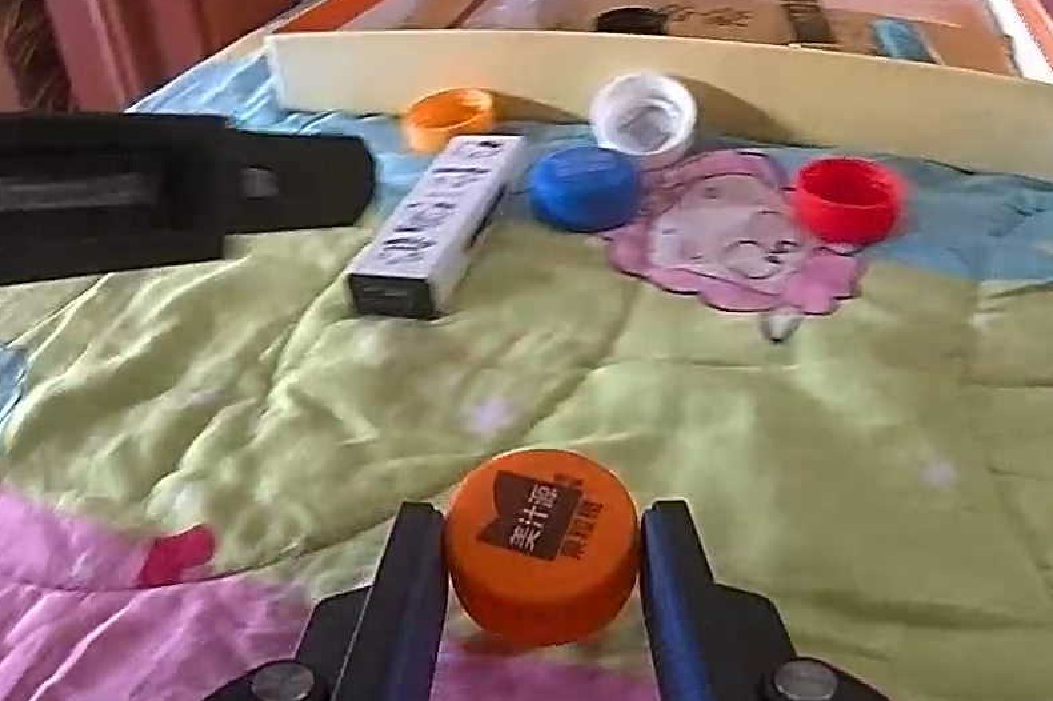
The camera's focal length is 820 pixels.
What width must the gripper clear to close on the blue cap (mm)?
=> approximately 31 mm
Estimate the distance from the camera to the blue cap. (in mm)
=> approximately 221 mm
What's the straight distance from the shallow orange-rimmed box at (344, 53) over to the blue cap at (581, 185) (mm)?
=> approximately 125 mm
